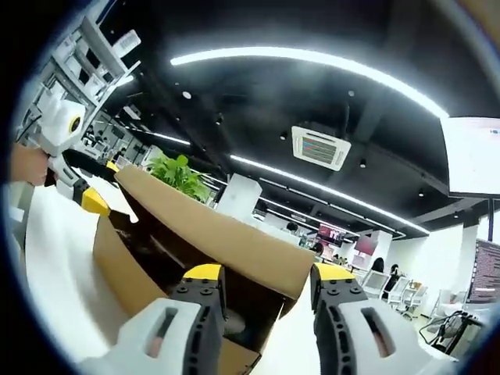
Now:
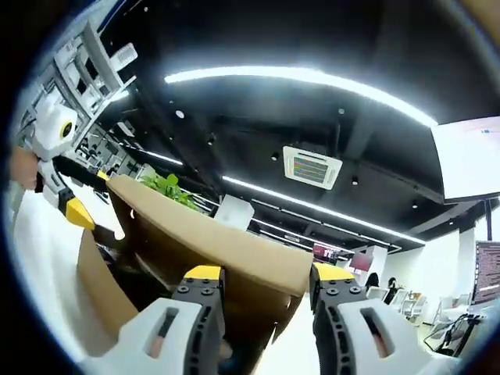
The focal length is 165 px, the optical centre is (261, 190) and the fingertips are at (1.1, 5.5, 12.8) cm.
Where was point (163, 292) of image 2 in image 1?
[179, 270]
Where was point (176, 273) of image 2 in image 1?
[189, 255]
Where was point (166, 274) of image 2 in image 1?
[179, 256]
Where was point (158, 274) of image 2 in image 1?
[173, 254]
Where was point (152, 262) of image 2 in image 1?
[167, 246]
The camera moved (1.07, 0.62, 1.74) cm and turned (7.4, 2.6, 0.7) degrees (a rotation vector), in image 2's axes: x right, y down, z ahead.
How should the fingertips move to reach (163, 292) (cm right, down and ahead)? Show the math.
Same point in image 1: (179, 270)
Lens distortion: too large to triangulate
Depth by eye ≈ 19.1 cm
Right of the camera ≈ -15.8 cm
Down from the camera ≈ 16.4 cm
Offset = (right, down, depth) − fingertips = (-15.8, 16.4, 19.1) − (1.1, 5.5, 12.8) = (-16.9, 10.9, 6.3) cm
Between the fingers? no
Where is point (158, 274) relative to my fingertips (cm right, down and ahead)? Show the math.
Same point in image 1: (173, 254)
Lens distortion: too large to triangulate
Depth by eye ≈ 21.3 cm
Right of the camera ≈ -17.7 cm
Down from the camera ≈ 14.4 cm
Offset = (right, down, depth) − fingertips = (-17.7, 14.4, 21.3) − (1.1, 5.5, 12.8) = (-18.8, 8.9, 8.5) cm
Between the fingers? no
